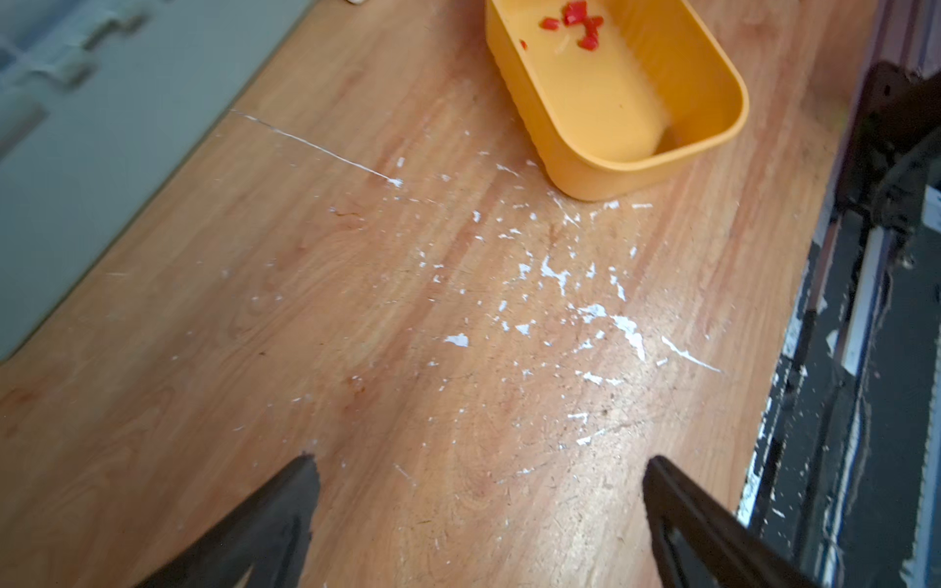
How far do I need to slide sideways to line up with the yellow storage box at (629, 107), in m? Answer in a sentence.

To line the gripper up with the yellow storage box at (629, 107), it needs to move 0.152 metres right.

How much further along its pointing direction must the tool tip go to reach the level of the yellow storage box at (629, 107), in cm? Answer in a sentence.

For the fingertips to be even with the yellow storage box at (629, 107), the arm must advance 30.4 centimetres.

